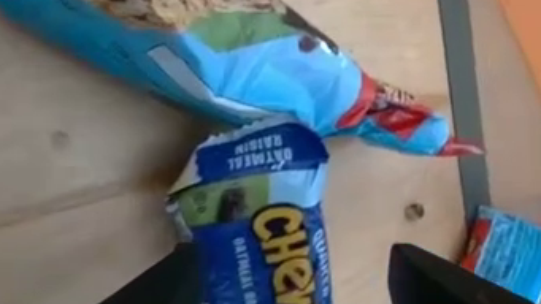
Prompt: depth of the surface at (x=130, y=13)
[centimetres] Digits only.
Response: 8.7

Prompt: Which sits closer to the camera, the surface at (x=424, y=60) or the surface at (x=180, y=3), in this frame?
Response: surface at (x=180, y=3)

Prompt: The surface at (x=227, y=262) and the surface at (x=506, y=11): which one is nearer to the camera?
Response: surface at (x=227, y=262)

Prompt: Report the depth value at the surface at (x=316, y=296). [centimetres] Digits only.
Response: 11.5

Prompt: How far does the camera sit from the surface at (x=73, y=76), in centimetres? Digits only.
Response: 10.8

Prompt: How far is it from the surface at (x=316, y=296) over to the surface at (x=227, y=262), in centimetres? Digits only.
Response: 2.2

